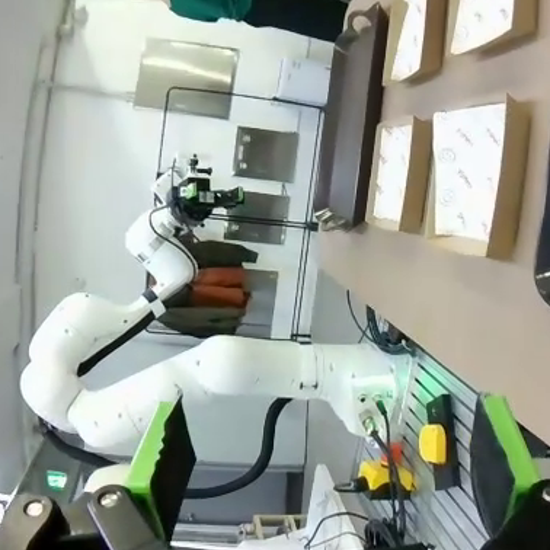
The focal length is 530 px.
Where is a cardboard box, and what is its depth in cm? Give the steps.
Position in the image: (480, 141)
Opposite edges: (470, 253), (482, 105)
Size in the image = √((482 − 470)² + (253 − 105)²) = 148 px
Physical size ≈ 14.3 cm
Depth = focal length × physical size / size in the image = 530 × 14.3 / 148 = 51.2 cm
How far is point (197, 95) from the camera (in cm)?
419.7
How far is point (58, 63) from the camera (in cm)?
393.5
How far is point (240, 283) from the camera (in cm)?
424.0
